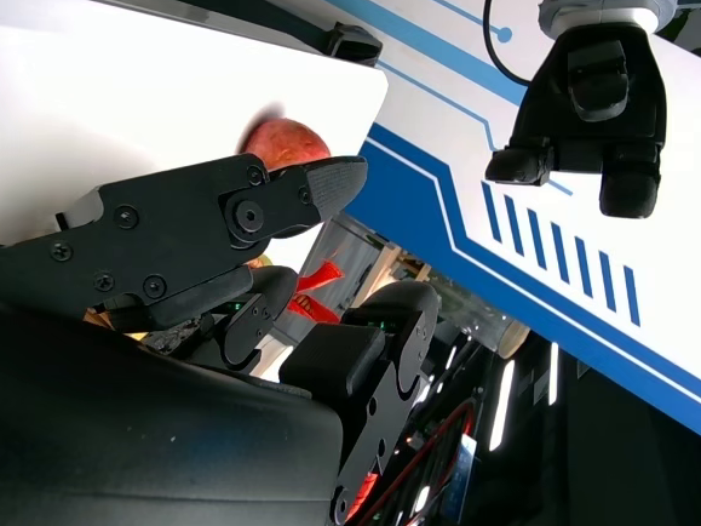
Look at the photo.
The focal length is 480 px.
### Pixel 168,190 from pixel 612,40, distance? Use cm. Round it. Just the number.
31

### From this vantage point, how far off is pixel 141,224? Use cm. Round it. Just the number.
7

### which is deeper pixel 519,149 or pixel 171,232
pixel 519,149

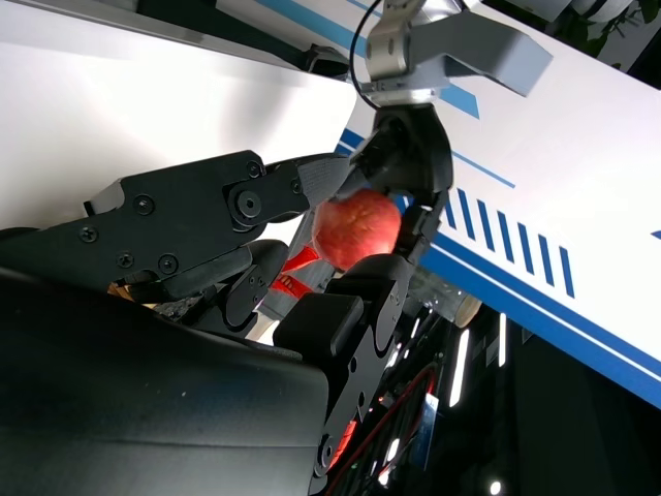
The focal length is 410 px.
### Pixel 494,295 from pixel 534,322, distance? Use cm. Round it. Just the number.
12

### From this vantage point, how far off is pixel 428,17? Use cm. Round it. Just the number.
32

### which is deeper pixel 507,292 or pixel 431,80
pixel 507,292

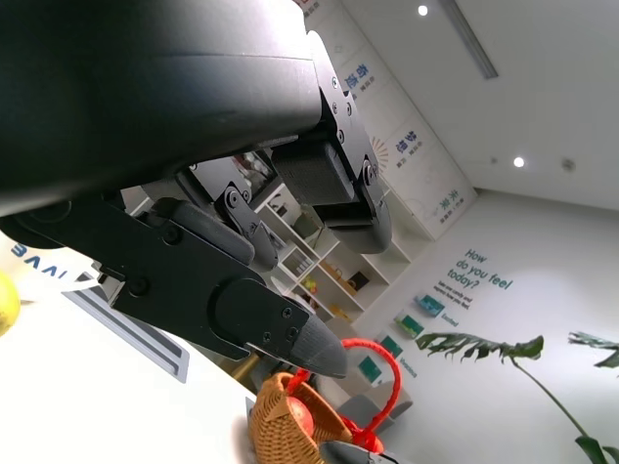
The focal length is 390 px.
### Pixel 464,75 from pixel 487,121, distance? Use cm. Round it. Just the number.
47

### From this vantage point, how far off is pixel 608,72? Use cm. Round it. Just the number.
207

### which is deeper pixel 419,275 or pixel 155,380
pixel 419,275

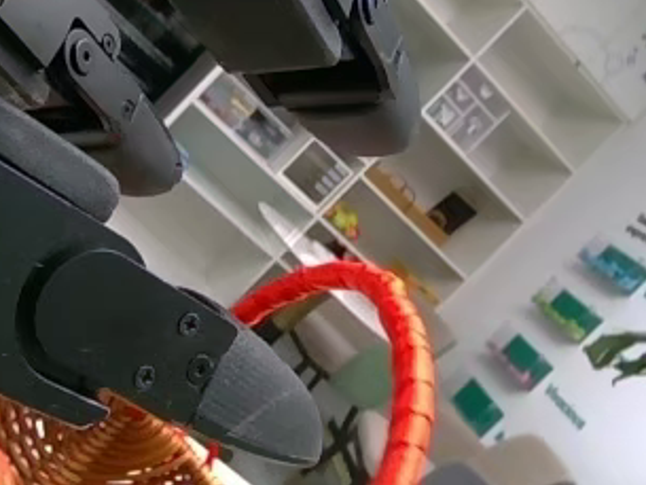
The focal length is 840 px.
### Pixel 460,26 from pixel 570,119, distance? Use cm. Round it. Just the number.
76

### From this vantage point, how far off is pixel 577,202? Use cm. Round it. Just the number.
406

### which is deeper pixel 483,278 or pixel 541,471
pixel 483,278

